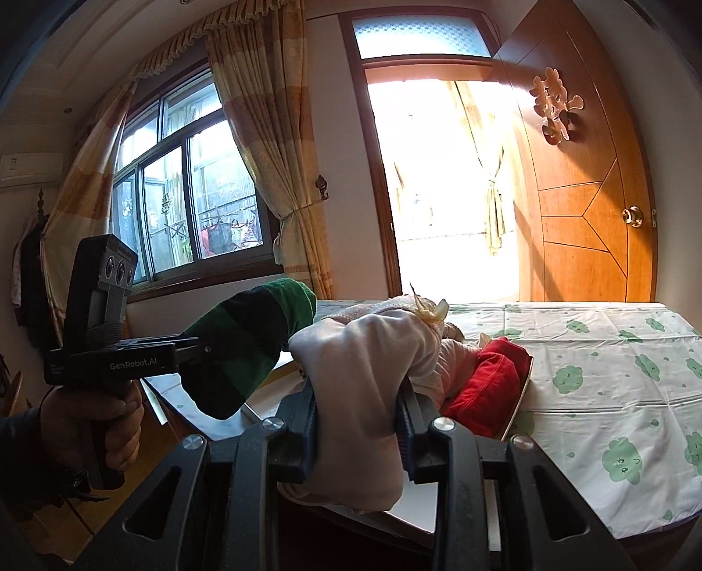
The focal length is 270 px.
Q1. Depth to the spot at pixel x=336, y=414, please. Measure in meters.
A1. 0.087 m

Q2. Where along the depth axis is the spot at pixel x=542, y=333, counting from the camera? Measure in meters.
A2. 0.376 m

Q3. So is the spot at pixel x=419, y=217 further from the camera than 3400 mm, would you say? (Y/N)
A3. N

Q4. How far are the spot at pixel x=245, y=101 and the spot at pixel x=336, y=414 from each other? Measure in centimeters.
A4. 150.0 cm

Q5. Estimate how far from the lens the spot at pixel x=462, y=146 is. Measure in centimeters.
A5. 237.4 cm

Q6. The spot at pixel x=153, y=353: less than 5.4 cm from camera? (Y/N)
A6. N

